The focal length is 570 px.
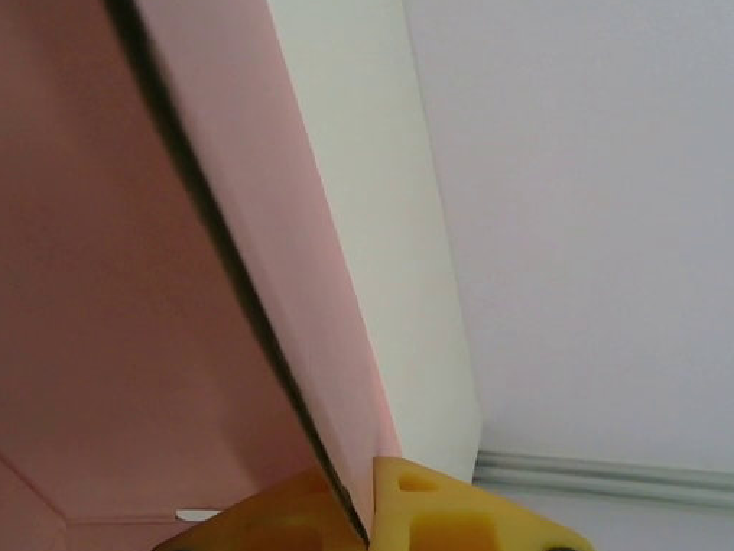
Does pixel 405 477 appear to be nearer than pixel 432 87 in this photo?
Yes

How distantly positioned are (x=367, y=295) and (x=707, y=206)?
0.290 meters

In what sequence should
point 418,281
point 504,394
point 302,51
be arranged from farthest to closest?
point 504,394 → point 418,281 → point 302,51

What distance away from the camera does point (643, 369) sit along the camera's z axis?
1.853ft

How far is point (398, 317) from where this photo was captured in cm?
41.1

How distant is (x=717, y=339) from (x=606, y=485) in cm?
23.2

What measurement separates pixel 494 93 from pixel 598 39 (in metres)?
0.078

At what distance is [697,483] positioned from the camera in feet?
2.060

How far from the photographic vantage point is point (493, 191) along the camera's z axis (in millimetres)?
477

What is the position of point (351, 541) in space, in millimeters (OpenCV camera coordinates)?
(-2, 31, 65)

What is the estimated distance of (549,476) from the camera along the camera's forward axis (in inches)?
26.64

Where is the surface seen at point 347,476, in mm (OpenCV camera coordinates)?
(-2, 24, 67)

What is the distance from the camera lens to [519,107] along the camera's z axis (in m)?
0.425

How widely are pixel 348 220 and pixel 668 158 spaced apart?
0.860 feet

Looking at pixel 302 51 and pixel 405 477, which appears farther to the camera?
pixel 302 51

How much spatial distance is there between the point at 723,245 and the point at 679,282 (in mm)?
48

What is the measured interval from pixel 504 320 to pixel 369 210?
26.0 cm

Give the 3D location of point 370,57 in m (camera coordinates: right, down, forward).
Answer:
(0.002, -0.143, 0.369)

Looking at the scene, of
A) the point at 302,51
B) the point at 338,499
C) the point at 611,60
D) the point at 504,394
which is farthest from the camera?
the point at 504,394

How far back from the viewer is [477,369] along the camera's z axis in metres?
0.625

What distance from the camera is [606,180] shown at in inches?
17.56

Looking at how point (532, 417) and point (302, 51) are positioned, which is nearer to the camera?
point (302, 51)

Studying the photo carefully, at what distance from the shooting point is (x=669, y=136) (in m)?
0.416
